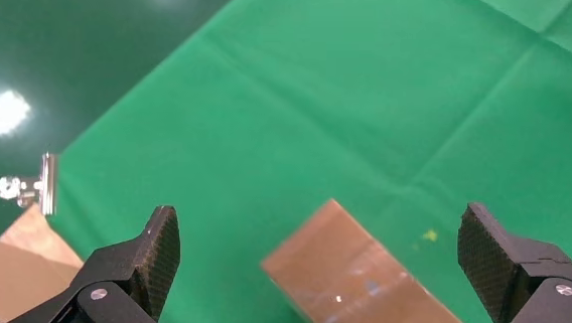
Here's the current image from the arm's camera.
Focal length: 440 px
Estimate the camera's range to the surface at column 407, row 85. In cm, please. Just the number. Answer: 52
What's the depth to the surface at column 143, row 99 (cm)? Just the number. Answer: 52
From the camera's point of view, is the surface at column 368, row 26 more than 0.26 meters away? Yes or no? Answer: yes
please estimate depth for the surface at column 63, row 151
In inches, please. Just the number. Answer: 20
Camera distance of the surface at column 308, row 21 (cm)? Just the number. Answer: 55
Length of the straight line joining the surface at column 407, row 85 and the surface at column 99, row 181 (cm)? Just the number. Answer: 37
